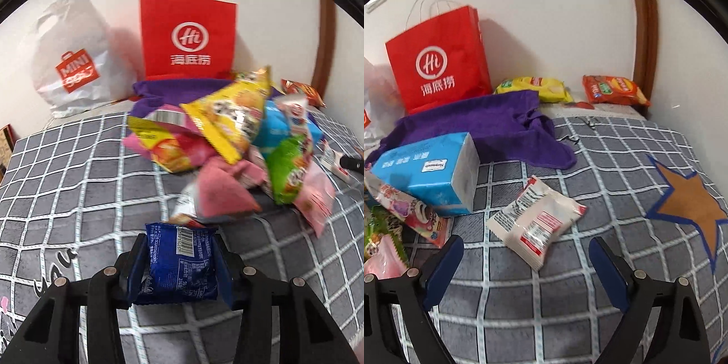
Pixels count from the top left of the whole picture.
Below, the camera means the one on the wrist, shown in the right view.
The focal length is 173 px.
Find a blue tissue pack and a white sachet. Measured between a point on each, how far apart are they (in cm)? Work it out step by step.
Blue tissue pack: pixel (430, 174), depth ~ 14.4 cm
White sachet: pixel (536, 218), depth ~ 15.3 cm
Gap across the image ~ 10.7 cm
Depth gap = 15.3 - 14.4 = 0.9 cm
Distance = sqrt(gap across the image**2 + depth gap**2) = sqrt(10.7**2 + 0.9**2) = 10.7 cm
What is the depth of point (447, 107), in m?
0.35
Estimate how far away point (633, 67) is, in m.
0.37
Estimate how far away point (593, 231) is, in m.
0.15
